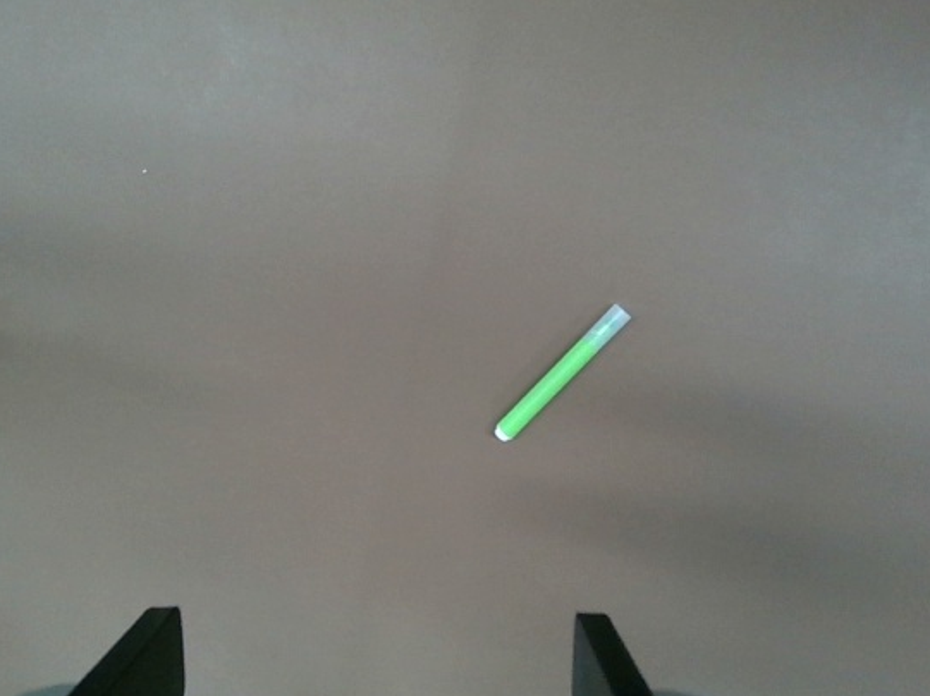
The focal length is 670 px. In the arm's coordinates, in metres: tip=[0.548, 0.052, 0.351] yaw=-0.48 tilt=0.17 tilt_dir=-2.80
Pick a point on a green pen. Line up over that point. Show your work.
Green pen: at (614, 322)
Spot straight below the gripper: (463, 354)
Offset right in the picture ≈ 0.109 m
Offset up in the picture ≈ 0.027 m
Picture right, in the arm's axes = (cos(yaw), sin(yaw)) = (cos(-0.48), sin(-0.48)) = (0.887, -0.462)
Picture up, in the arm's axes = (-sin(yaw), cos(yaw)) = (0.462, 0.887)
Move = offset right × picture right + offset up × picture up = 0.109 × (0.887, -0.462) + 0.027 × (0.462, 0.887) = (0.109, -0.026) m
Goal = tip + move = (0.548, 0.052) + (0.109, -0.026) = (0.657, 0.026) m
Distance to move = √(0.109² + (-0.026)²) = 0.112 m
Lined up before the move (within 0.02 m)? 0.112 ≥ 0.02, so no
